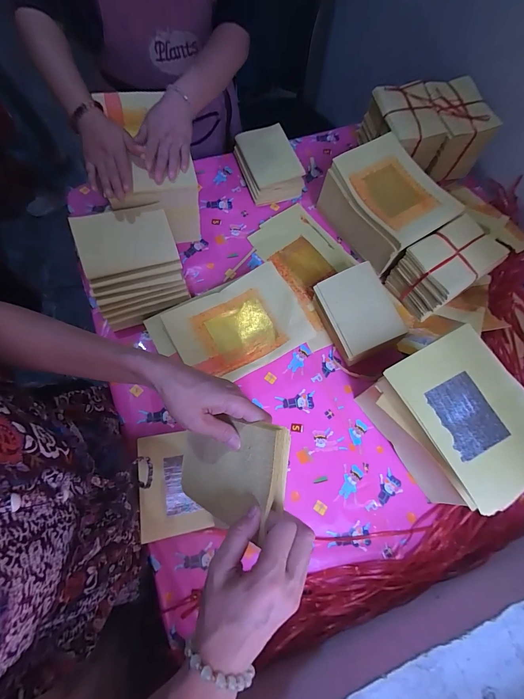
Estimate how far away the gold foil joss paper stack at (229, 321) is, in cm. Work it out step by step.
Edge pixels: (159, 353), (291, 288)
Real size: about 26.4 cm
Apparent size = sqrt((291 - 159)^2 + (353 - 288)^2) = 147 px
Focal length: about 320 px
Depth = focal length * real size / apparent size = 320 * 26.4 / 147 = 57.5 cm
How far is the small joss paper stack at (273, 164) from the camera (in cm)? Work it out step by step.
Edge pixels: (257, 129), (285, 201)
Real size: about 18.9 cm
Apparent size = sqrt((285 - 257)^2 + (201 - 129)^2) = 77 px
Depth = focal length * real size / apparent size = 320 * 18.9 / 77 = 78.5 cm
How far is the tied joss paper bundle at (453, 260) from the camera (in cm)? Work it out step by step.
Edge pixels: (398, 300), (489, 234)
Real size: about 23.6 cm
Apparent size = sqrt((489 - 398)^2 + (300 - 234)^2) = 112 px
Depth = focal length * real size / apparent size = 320 * 23.6 / 112 = 67.4 cm
